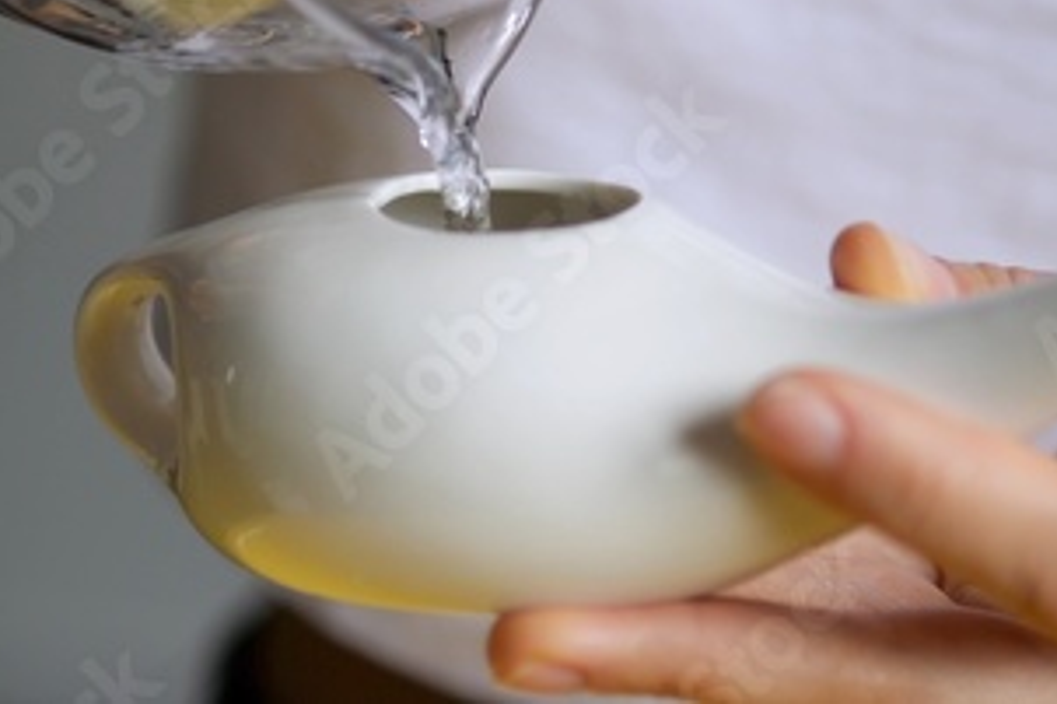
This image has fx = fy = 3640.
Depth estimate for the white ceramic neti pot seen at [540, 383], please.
Around 0.549m.
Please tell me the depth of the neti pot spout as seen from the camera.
Around 0.540m.
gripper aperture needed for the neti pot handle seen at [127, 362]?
Around 0.014m.
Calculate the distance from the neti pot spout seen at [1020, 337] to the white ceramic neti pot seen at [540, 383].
Around 0.072m.
